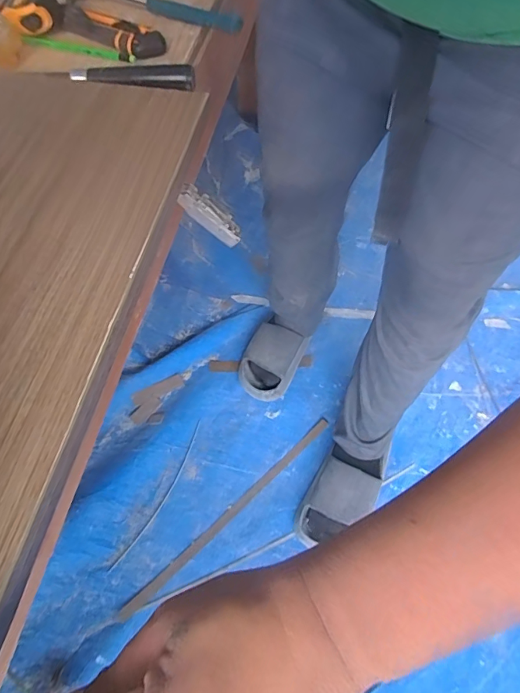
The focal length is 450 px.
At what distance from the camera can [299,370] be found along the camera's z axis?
3.337 feet

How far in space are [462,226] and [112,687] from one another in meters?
0.457

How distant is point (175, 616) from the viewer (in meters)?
0.188

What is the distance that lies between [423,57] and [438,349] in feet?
1.167

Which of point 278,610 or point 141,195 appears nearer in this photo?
point 278,610

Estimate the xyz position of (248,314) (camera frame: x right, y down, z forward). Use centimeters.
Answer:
(-2.7, -7.7, 107.1)

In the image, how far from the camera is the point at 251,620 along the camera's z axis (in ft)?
0.578

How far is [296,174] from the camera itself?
0.583m

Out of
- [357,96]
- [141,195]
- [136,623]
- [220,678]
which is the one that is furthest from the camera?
[136,623]

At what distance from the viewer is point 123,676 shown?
18.3cm

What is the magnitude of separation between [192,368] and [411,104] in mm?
709

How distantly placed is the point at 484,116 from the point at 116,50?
1.306ft

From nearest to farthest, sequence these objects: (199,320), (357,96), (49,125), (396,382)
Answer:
(49,125) < (357,96) < (396,382) < (199,320)

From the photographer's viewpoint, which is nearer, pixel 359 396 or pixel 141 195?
pixel 141 195

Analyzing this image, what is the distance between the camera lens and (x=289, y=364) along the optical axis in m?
0.968

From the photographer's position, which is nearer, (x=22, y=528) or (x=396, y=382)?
(x=22, y=528)

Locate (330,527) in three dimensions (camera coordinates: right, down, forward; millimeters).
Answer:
(124, 319, 795)

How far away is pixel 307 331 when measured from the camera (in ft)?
3.192

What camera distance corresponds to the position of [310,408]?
3.155 ft

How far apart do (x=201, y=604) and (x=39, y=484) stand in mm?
101

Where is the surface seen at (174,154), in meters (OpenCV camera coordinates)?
(-0.070, -0.157, 0.368)

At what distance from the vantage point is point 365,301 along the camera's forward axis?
1.104 meters

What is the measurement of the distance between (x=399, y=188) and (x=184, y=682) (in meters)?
0.447
